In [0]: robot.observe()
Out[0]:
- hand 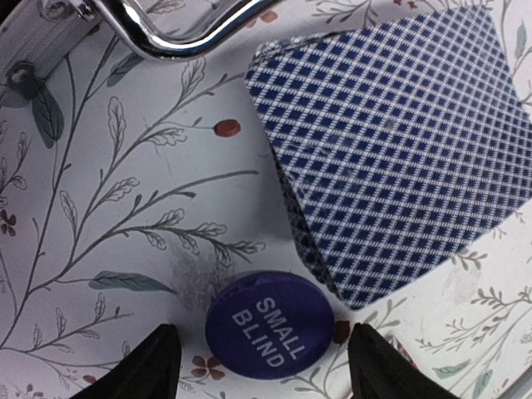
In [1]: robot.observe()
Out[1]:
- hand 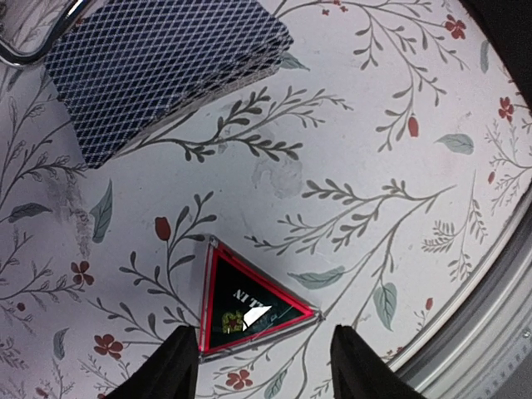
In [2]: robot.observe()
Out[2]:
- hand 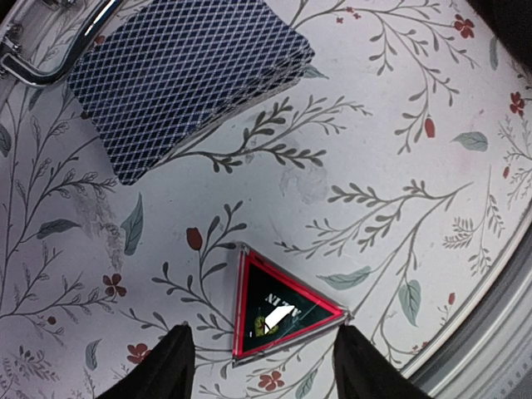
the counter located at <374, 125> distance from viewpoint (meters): 0.128
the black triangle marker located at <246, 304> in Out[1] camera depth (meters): 0.127
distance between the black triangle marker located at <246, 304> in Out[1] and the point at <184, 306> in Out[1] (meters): 0.031
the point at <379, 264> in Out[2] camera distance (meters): 0.136
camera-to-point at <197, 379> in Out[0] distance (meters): 0.098
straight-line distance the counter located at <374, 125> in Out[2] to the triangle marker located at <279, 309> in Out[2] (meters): 0.101
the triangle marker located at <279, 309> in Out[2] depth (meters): 0.131
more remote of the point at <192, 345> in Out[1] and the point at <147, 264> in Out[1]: point at <147, 264> in Out[1]
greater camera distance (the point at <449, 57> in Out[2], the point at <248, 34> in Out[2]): point at <449, 57> in Out[2]
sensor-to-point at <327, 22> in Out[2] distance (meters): 0.121
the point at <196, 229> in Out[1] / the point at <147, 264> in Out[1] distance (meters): 0.031
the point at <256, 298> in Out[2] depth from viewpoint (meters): 0.130
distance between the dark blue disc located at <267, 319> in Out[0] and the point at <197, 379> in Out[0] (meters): 0.045
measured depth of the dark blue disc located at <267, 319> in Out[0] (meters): 0.091
